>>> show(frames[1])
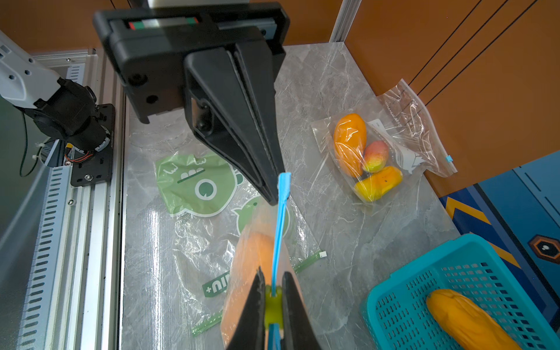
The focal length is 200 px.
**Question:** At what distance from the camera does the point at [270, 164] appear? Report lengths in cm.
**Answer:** about 10.5 cm

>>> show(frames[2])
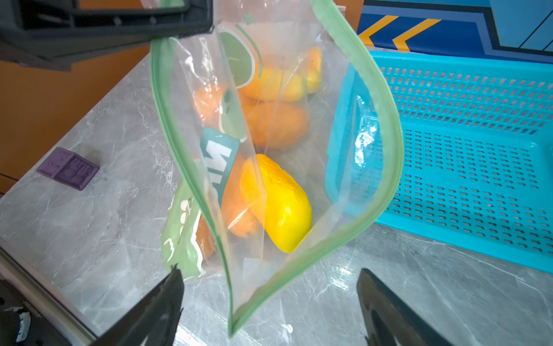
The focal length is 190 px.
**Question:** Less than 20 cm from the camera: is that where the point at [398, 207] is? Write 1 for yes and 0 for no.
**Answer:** 0

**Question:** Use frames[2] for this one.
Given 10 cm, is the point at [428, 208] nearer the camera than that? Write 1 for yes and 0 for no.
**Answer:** 0

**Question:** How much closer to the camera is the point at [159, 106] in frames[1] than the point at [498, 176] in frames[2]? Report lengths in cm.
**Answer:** 18.4 cm

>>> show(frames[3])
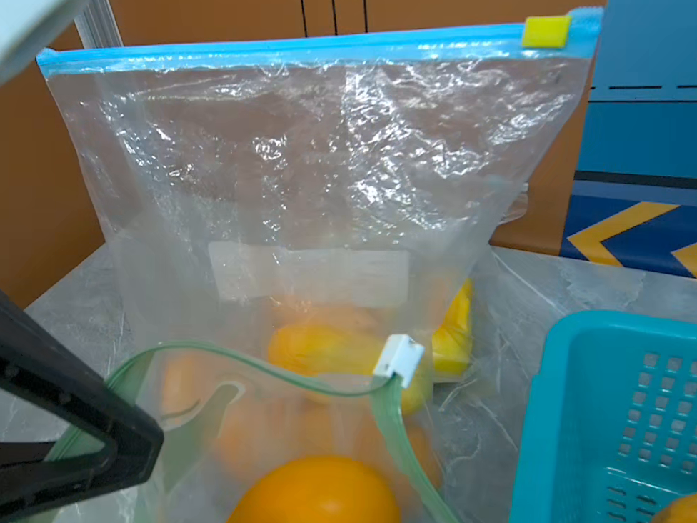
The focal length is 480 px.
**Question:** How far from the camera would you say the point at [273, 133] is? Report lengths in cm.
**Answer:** about 24.5 cm

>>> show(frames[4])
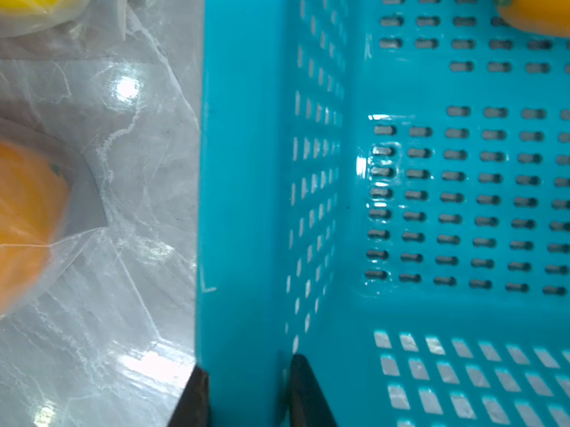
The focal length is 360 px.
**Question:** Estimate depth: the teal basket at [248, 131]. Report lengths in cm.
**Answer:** about 6.8 cm

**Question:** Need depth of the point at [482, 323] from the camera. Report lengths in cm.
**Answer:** about 17.0 cm

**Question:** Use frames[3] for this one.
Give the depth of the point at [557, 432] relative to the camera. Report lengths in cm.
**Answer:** about 29.0 cm

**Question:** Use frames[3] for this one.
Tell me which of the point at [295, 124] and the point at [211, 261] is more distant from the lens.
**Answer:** the point at [211, 261]

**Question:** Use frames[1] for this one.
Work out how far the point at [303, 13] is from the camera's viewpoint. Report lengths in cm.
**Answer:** about 64.9 cm

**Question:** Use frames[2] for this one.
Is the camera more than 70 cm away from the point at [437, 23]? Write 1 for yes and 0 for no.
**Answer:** 0

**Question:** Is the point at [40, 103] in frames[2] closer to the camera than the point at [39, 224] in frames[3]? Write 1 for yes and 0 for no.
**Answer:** 1

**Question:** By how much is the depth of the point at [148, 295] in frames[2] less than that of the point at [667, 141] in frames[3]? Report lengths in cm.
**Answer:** 42.7 cm

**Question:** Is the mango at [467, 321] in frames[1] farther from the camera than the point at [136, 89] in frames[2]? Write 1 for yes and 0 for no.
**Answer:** 0

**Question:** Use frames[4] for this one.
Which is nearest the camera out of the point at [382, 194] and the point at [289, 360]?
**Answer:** the point at [289, 360]

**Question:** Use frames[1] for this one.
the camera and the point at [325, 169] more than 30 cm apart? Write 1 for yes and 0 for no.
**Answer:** 1

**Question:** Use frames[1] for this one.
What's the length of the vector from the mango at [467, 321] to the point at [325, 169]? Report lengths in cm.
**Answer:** about 34.6 cm

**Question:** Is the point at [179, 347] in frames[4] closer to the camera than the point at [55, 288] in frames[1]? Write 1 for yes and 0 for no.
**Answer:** 1

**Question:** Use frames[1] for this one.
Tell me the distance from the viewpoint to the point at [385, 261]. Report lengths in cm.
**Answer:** about 41.2 cm

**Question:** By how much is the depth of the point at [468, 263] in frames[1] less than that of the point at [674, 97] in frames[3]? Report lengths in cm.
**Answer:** 12.1 cm

